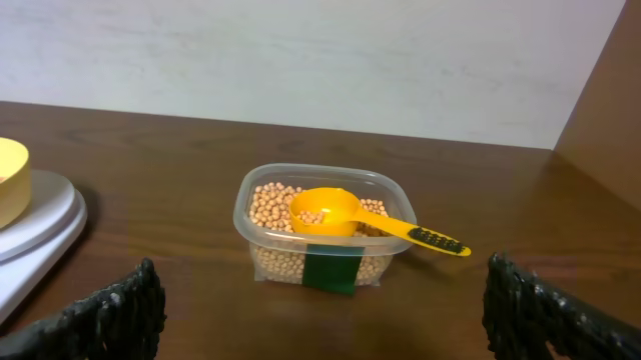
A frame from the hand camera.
- Quick one: the point at (226, 198) or the point at (510, 53), which is farther out from the camera? Tell me briefly.
- The point at (510, 53).
- Which is nearer to us in this shot, the point at (507, 224) or the point at (50, 290)? Tell me briefly.
- The point at (50, 290), it seems.
- What's the depth to the point at (350, 37), in inches? Tell me briefly.
- Approximately 21.6 in.
- Of the two, the point at (362, 186) and the point at (152, 23), which is closest to the camera? Tell me briefly.
- The point at (362, 186).
- need distance the point at (226, 198) to the point at (50, 290)
Use inches. Tell me briefly.
- ~7.4 in
